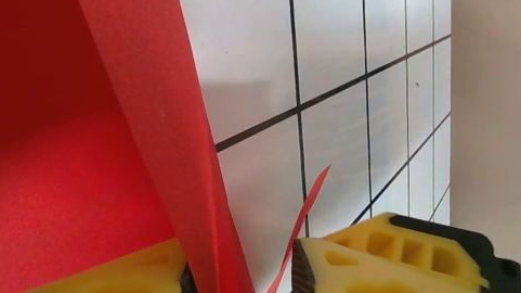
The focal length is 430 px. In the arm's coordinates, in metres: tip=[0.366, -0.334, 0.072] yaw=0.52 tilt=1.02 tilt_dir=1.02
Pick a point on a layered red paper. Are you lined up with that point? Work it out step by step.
Layered red paper: at (57, 152)
Where the gripper would land if it went straight down: (87, 210)
Gap right in the picture ≈ -0.009 m
Gap up in the picture ≈ 0.019 m
Picture right, in the arm's axes = (cos(yaw), sin(yaw)) = (cos(0.52), sin(0.52)) = (0.868, 0.497)
Picture up, in the arm's axes = (-sin(yaw), cos(yaw)) = (-0.497, 0.868)
Move = gap right × picture right + gap up × picture up = -0.009 × (0.868, 0.497) + 0.019 × (-0.497, 0.868) = (-0.017, 0.012) m
Goal = tip + move = (0.366, -0.334) + (-0.017, 0.012) = (0.349, -0.322) m
Length of the move = √((-0.017)² + 0.012²) = 0.021 m
Lined up (within 0.02 m)? 0.021 ≥ 0.02, so no
